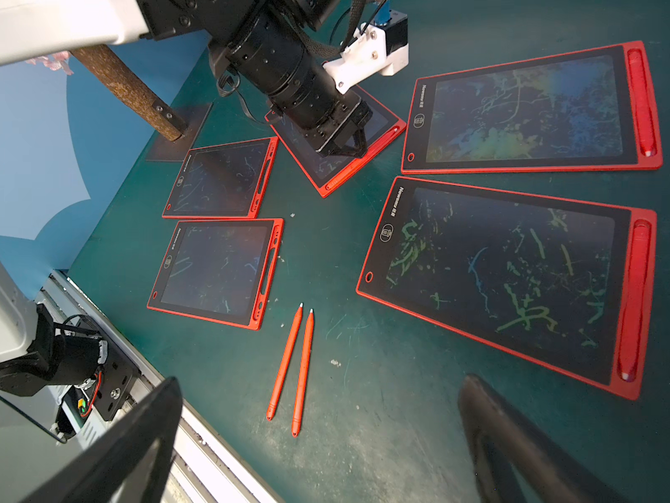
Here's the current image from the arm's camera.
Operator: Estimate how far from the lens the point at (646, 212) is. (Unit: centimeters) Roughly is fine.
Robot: 26cm
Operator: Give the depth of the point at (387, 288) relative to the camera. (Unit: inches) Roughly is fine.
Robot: 12in
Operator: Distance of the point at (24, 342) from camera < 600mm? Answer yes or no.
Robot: yes
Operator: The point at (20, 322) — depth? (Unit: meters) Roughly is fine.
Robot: 0.30m
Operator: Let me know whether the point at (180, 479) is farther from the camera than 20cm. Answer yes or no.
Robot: yes
